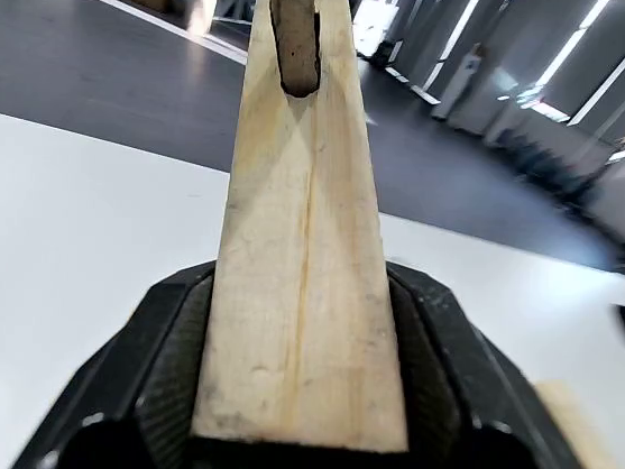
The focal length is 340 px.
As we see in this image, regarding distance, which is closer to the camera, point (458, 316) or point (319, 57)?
point (458, 316)

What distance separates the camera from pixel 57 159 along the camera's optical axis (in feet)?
1.10

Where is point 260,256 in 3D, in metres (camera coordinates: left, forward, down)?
(0.012, 0.081, 0.005)

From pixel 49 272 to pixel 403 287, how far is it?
26.2cm

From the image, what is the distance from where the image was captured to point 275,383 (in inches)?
2.59

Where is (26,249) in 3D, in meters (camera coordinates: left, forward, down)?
(0.206, 0.244, 0.011)

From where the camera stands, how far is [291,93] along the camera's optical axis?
0.11 meters

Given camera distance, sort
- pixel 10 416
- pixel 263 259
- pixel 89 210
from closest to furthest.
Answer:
pixel 263 259
pixel 10 416
pixel 89 210

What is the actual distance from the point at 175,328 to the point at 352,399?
1.43 inches

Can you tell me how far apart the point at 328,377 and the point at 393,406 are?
14 millimetres

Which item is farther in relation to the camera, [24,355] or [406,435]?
[24,355]

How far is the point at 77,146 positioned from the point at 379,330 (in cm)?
40.9

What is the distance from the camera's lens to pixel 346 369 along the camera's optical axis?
0.221ft

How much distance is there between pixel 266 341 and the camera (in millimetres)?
70

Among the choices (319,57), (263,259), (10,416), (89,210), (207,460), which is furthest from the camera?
(89,210)

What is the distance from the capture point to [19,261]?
0.767 ft

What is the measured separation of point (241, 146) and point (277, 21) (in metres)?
0.03

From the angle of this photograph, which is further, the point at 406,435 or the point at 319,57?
the point at 319,57

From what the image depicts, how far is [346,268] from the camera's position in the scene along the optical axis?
7.9cm

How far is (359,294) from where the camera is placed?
76 mm

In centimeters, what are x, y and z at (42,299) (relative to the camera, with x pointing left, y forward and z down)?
(17.7, 22.0, 4.2)

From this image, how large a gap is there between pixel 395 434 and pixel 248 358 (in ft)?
0.10

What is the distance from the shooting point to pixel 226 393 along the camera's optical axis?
6.5cm
